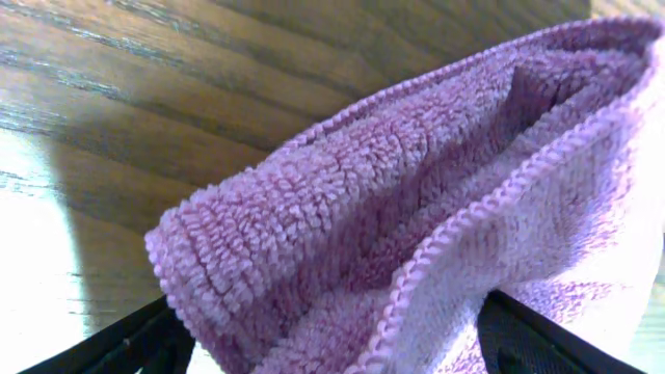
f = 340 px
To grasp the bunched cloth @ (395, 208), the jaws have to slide right.
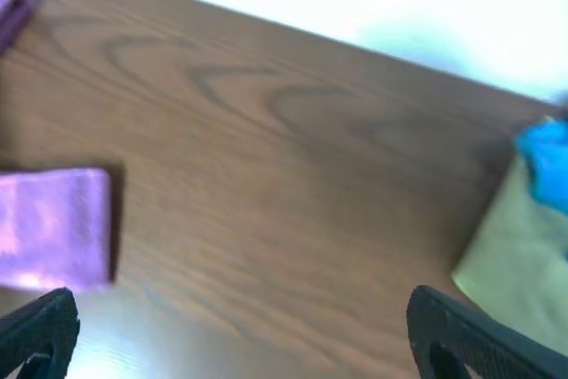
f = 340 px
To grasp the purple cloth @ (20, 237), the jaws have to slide left.
